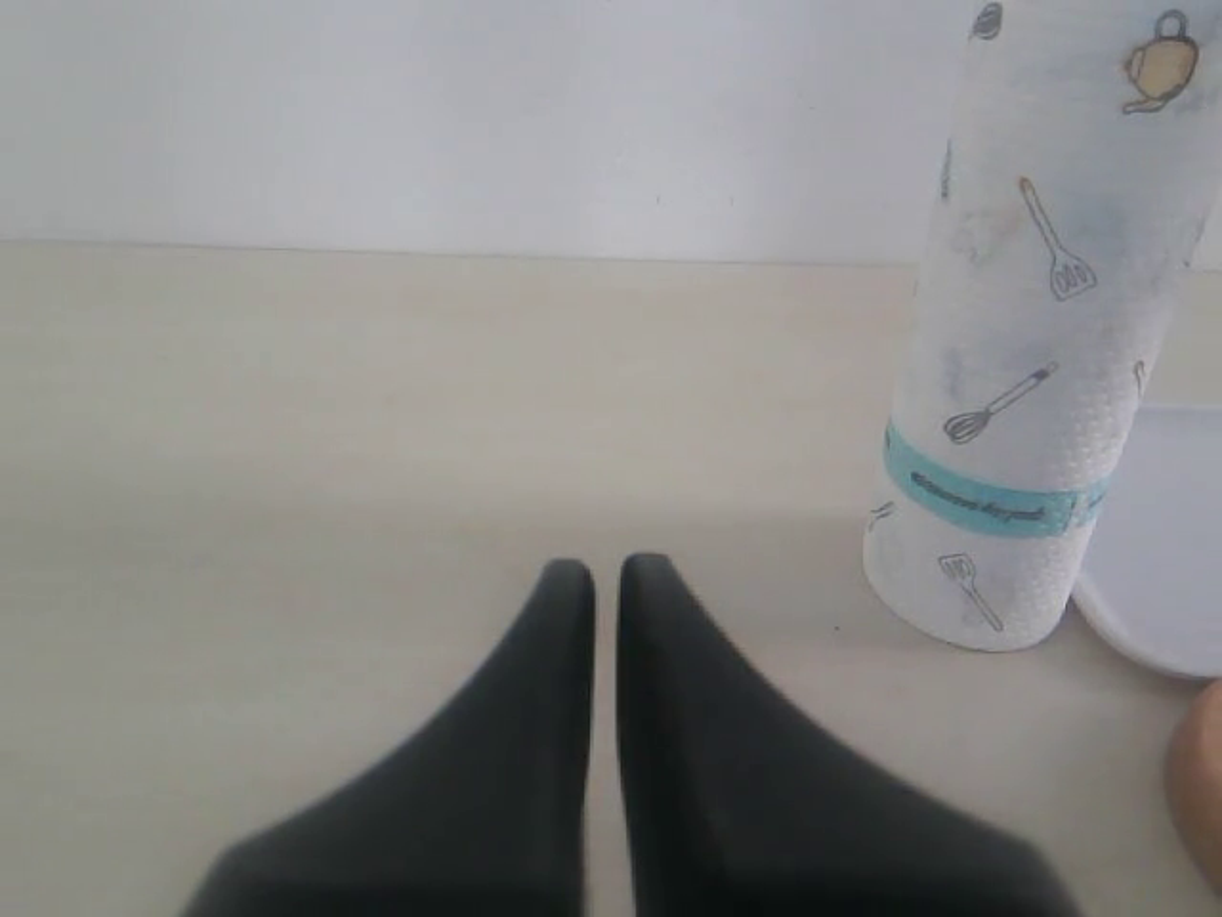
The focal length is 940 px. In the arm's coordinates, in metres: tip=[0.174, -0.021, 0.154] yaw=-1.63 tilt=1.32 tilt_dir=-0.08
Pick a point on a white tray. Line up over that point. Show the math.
White tray: pixel (1148, 591)
Spot straight below the gripper: below the image
Gap right in the image ≈ 0.238 m
Gap up in the image ≈ 0.205 m
Image right, in the arm's axes = (cos(yaw), sin(yaw)) = (cos(-1.63), sin(-1.63)) = (-0.059, -0.998)
Image up, in the arm's axes = (-sin(yaw), cos(yaw)) = (0.998, -0.059)
Move = gap right · image right + gap up · image up = 0.238 · (-0.059, -0.998) + 0.205 · (0.998, -0.059) = (0.191, -0.250) m
New position = tip + move = (0.174, -0.021) + (0.191, -0.250) = (0.365, -0.271) m
Length of the move = √(0.191² + (-0.250)²) = 0.315 m
Lined up before moving (within 0.02 m)? 0.315 ≥ 0.02, so no
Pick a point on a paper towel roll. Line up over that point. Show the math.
Paper towel roll: pixel (1083, 151)
Spot straight below the gripper: below the image
Gap right in the image ≈ 0.133 m
Gap up in the image ≈ 0.184 m
Image right, in the arm's axes = (cos(yaw), sin(yaw)) = (cos(-1.63), sin(-1.63)) = (-0.059, -0.998)
Image up, in the arm's axes = (-sin(yaw), cos(yaw)) = (0.998, -0.059)
Move = gap right · image right + gap up · image up = 0.133 · (-0.059, -0.998) + 0.184 · (0.998, -0.059) = (0.176, -0.144) m
New position = tip + move = (0.174, -0.021) + (0.176, -0.144) = (0.350, -0.165) m
Length of the move = √(0.176² + (-0.144)²) = 0.227 m
Lined up before moving (within 0.02 m)? 0.227 ≥ 0.02, so no
